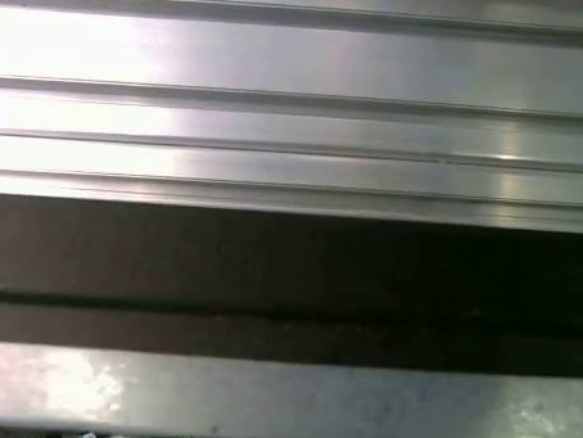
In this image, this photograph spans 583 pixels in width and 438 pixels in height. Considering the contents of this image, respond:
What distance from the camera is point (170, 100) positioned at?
0.750 feet

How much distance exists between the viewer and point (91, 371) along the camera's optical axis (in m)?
0.122

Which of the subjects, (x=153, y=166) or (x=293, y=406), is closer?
(x=293, y=406)

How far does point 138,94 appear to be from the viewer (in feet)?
0.753

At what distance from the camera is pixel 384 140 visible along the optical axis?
22.2 cm

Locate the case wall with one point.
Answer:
(338, 289)

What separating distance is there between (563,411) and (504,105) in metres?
0.147

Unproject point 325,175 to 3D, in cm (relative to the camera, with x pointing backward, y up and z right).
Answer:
(-22.1, 1.9, 1.5)

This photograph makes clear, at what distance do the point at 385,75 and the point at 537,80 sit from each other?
67 mm

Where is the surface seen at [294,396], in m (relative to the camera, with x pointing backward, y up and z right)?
(-0.118, -0.042, 0.001)

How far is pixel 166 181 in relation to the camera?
0.737 feet

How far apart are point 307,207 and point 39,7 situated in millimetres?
145

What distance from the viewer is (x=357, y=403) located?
116mm

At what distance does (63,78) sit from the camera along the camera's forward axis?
0.760 feet

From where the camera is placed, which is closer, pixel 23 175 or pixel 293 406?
pixel 293 406

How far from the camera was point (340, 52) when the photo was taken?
0.226m
